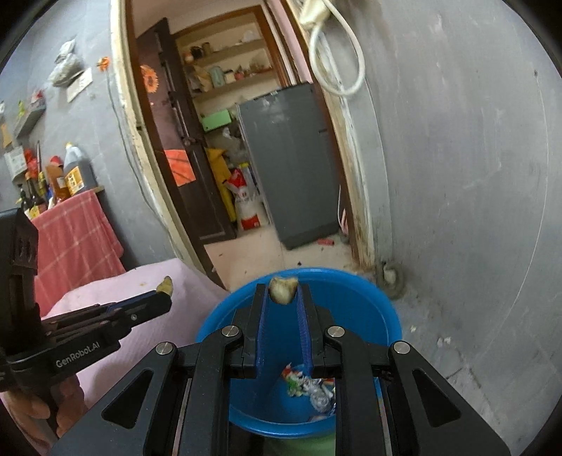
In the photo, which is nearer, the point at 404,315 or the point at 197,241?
the point at 404,315

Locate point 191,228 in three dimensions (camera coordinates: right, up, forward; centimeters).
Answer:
(-37.3, 2.4, 86.9)

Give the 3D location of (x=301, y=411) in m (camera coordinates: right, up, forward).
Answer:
(0.046, -0.362, 0.328)

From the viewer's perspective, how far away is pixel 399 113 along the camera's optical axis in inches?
18.73

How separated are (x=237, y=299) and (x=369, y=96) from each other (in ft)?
2.391

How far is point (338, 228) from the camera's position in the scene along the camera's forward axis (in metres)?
1.220

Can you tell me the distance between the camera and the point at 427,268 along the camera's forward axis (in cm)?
57.4

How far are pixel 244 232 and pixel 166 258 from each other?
0.934 m

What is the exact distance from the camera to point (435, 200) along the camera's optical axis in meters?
0.466

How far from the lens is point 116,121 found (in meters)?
0.550

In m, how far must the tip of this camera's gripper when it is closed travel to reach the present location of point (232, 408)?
0.159

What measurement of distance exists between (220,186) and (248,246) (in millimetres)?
524

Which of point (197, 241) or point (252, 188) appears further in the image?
point (252, 188)

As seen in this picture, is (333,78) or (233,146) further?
(233,146)

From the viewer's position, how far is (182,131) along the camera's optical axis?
4.243 ft

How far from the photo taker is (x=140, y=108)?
594 millimetres

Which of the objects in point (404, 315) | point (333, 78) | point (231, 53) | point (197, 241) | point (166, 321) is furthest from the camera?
point (231, 53)

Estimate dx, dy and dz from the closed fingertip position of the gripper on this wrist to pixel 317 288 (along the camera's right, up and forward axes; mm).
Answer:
(63, -55, 220)

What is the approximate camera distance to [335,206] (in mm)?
1157

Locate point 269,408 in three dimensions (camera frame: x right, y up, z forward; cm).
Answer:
(-2.0, -35.6, 33.6)

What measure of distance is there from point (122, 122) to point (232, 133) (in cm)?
103.5

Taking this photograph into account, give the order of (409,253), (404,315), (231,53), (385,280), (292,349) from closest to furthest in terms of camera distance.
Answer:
1. (292,349)
2. (404,315)
3. (409,253)
4. (385,280)
5. (231,53)

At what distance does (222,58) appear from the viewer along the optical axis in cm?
147.7

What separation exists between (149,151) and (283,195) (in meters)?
0.681

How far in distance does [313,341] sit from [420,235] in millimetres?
678

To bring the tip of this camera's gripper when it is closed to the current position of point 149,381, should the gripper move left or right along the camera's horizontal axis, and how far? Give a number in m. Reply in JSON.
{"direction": "left", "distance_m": 0.044}

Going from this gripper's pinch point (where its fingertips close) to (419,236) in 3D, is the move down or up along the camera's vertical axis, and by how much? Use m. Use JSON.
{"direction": "up", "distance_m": 0.030}
